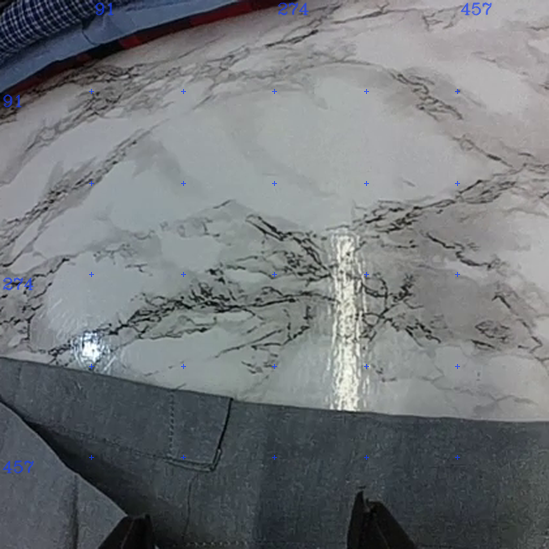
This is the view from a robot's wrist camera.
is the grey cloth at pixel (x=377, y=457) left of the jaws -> no
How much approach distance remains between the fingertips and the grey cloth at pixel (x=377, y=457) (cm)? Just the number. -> 5.6
